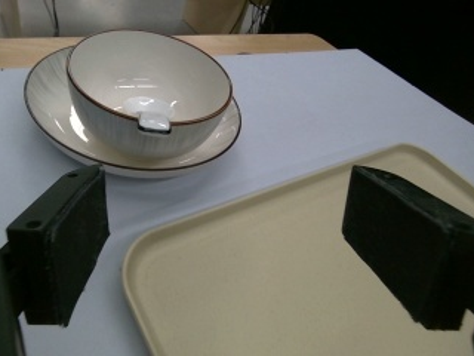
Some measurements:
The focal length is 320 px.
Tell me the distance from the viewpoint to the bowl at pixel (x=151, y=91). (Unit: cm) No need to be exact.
28 centimeters from the camera.
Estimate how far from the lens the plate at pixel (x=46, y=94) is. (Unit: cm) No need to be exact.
Approximately 26 centimeters.
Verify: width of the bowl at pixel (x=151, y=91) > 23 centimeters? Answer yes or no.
No
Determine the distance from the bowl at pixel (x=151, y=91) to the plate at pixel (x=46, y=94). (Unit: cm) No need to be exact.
They're about 9 centimeters apart.
